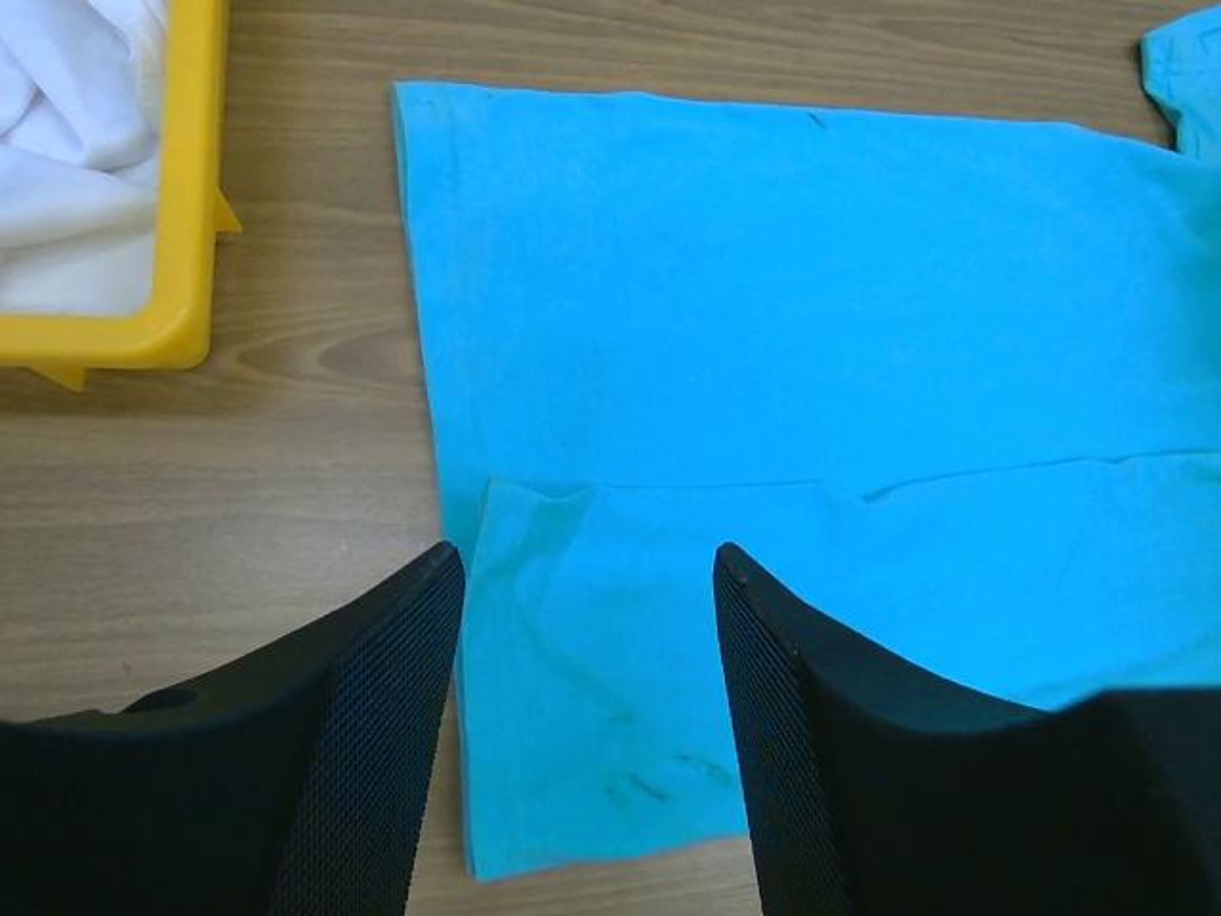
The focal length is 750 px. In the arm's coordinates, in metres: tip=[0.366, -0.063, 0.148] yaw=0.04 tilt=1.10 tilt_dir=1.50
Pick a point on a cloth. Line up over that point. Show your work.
Cloth: at (82, 62)
Where the gripper would land: (525, 591)
Gap right in the picture ≈ -0.154 m
Gap up in the picture ≈ 0.171 m
Picture right, in the arm's axes = (cos(yaw), sin(yaw)) = (cos(0.04), sin(0.04)) = (0.999, 0.040)
Picture up, in the arm's axes = (-sin(yaw), cos(yaw)) = (-0.040, 0.999)
Move = gap right · picture right + gap up · picture up = -0.154 · (0.999, 0.040) + 0.171 · (-0.040, 0.999) = (-0.161, 0.165) m
New position = tip + move = (0.366, -0.063) + (-0.161, 0.165) = (0.205, 0.102) m
Length of the move = √((-0.161)² + 0.165²) = 0.231 m
Lined up before moving (within 0.02 m)? 0.231 ≥ 0.02, so no
